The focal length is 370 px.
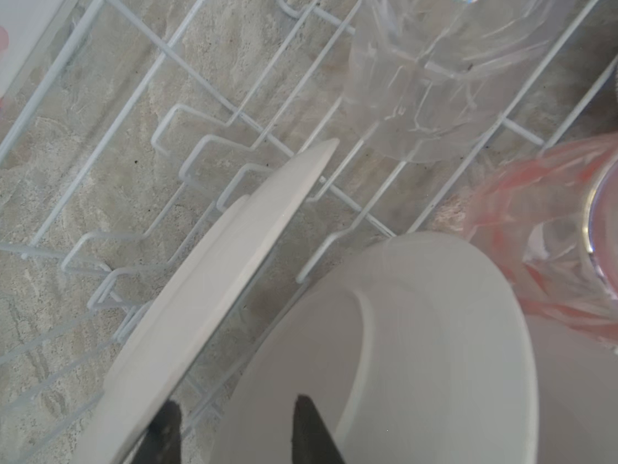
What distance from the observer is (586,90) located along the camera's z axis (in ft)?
0.80

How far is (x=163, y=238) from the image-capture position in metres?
0.26

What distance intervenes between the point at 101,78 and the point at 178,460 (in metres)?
0.29

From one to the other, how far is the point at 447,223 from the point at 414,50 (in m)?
0.13

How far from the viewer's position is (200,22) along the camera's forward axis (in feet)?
0.88

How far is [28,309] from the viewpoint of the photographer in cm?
27.4

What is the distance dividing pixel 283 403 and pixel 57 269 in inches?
9.06

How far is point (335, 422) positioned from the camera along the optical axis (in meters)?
0.12

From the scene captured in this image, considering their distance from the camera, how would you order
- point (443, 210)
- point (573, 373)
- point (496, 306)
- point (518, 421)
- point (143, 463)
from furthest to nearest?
point (443, 210) → point (573, 373) → point (496, 306) → point (518, 421) → point (143, 463)

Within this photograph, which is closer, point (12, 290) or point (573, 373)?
point (573, 373)

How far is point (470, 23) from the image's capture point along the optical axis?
13.9 cm

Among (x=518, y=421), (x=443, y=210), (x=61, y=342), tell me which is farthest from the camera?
(x=61, y=342)

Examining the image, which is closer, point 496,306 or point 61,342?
point 496,306

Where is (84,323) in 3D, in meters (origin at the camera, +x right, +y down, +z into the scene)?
(-0.179, 0.069, 0.269)

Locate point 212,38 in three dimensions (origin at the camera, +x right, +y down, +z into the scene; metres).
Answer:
(-0.074, -0.138, 0.266)

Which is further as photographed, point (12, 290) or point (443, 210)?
point (12, 290)

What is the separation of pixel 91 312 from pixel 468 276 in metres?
0.26

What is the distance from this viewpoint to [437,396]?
0.359 ft

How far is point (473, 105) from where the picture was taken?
16.2 cm

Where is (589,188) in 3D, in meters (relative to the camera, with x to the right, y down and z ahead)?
(0.084, -0.014, 0.137)

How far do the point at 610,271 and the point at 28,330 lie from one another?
356mm

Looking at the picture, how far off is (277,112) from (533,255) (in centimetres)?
16.5

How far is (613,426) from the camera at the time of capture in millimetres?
128
